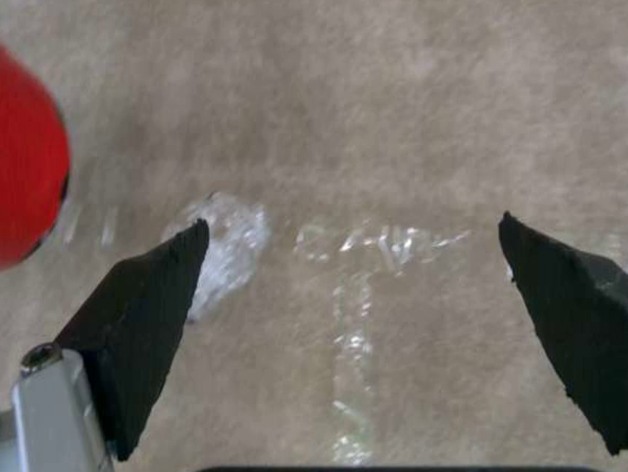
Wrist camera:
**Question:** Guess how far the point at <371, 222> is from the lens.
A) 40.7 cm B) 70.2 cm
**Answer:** A) 40.7 cm

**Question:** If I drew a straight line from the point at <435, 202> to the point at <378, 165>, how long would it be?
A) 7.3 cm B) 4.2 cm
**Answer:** A) 7.3 cm

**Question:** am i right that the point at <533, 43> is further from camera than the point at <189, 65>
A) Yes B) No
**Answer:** B) No

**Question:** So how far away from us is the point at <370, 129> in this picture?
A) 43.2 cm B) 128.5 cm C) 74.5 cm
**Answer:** A) 43.2 cm

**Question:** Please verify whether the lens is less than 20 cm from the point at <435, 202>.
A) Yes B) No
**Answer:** B) No

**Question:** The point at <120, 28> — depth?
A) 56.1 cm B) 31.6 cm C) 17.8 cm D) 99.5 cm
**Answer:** A) 56.1 cm

